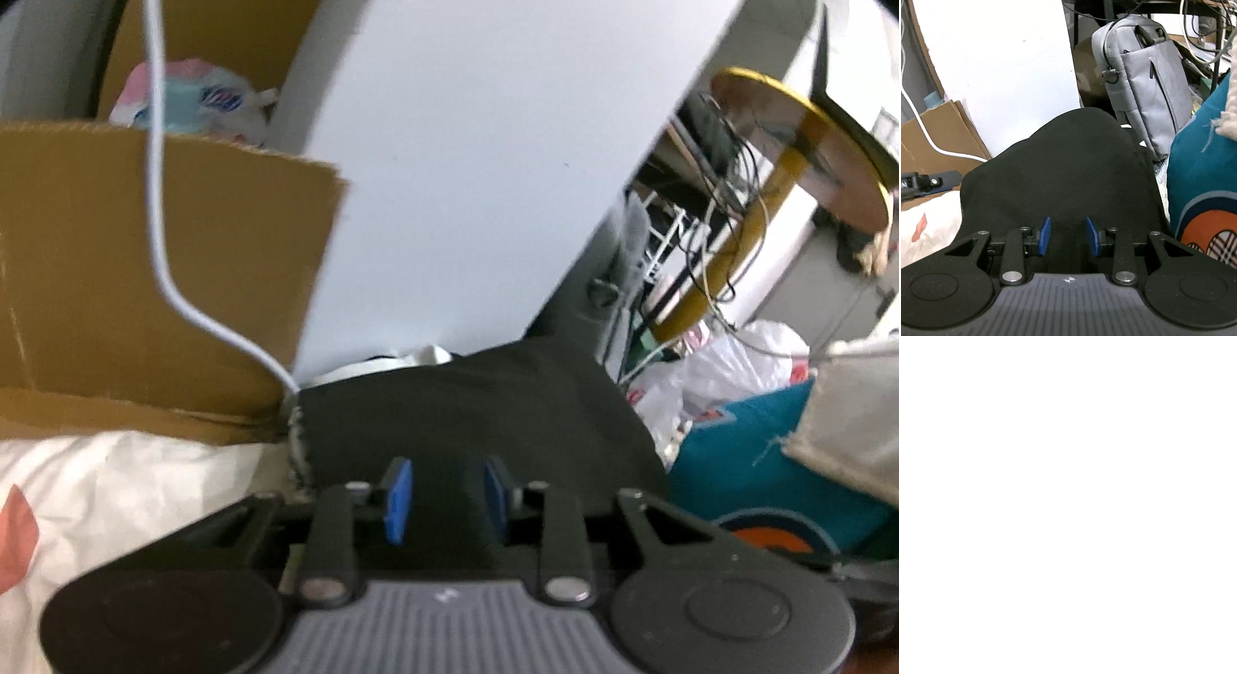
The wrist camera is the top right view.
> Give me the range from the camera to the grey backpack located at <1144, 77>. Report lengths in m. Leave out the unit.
0.302
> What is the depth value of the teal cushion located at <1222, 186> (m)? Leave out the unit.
0.114
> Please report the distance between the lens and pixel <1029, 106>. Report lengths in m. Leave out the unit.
0.321
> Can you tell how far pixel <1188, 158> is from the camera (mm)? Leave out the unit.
168
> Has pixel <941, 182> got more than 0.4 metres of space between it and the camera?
no
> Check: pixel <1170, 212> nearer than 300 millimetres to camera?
yes
